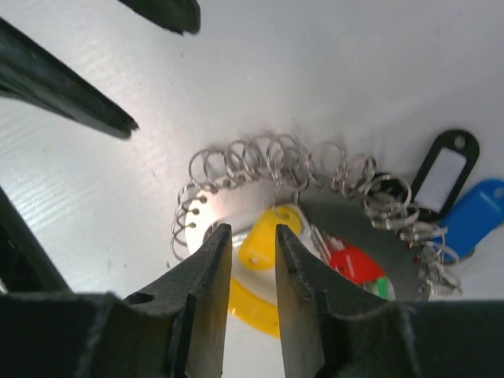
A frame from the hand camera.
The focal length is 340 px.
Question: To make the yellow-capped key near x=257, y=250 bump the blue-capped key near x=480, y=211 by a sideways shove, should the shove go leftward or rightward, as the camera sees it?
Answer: rightward

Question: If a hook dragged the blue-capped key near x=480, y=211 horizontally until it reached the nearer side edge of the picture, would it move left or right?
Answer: right

